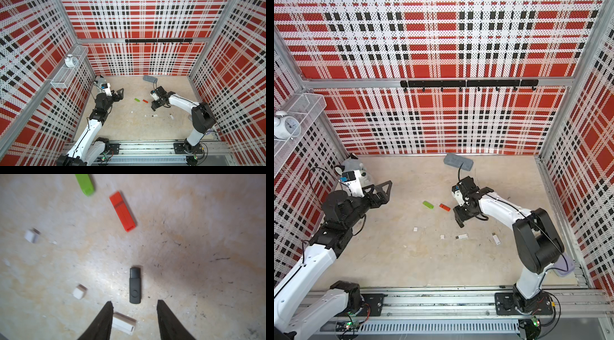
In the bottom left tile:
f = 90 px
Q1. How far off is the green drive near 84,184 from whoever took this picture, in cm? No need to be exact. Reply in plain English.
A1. The z-distance from the camera to the green drive near 84,184 is 14 cm.

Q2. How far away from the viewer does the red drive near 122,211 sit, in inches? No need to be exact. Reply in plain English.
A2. In camera coordinates, the red drive near 122,211 has a depth of 6 in.

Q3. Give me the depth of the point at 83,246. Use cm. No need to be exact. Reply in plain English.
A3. The camera sees the point at 83,246 at a depth of 16 cm.

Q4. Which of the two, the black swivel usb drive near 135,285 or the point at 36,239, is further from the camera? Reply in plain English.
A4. Ranking the black swivel usb drive near 135,285 and the point at 36,239 by depth, the farther comes out as the point at 36,239.

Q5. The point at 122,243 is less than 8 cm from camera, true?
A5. No

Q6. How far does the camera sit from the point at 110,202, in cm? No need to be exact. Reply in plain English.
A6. The distance between the lens and the point at 110,202 is 15 cm.

